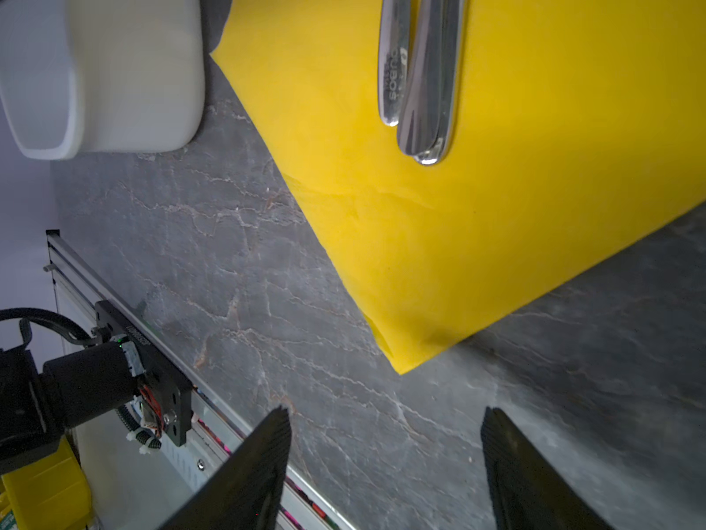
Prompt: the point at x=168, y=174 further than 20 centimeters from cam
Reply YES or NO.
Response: YES.

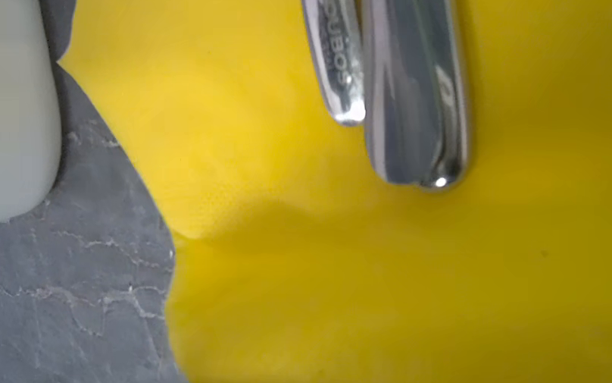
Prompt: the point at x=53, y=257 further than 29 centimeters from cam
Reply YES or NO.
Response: NO.

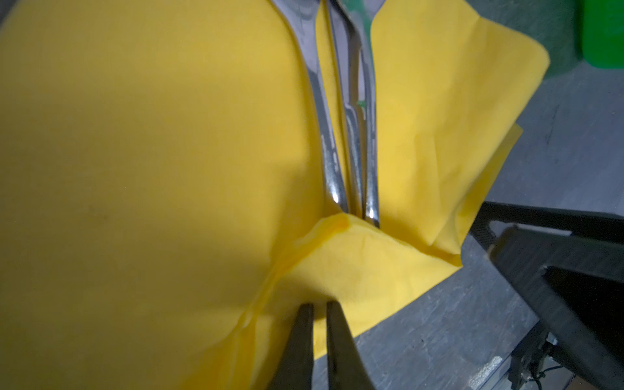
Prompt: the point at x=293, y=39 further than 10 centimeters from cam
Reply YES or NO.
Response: NO.

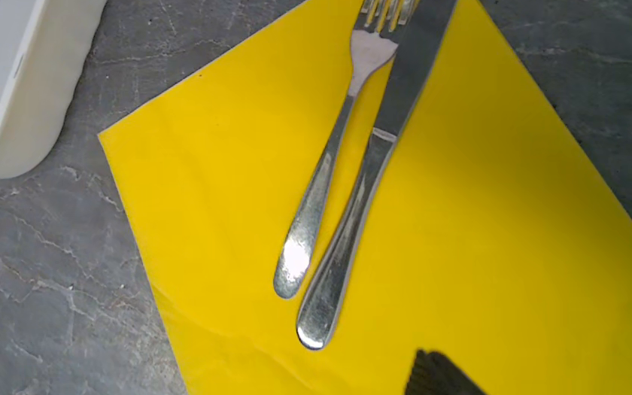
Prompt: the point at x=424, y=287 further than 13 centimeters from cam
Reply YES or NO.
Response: YES.

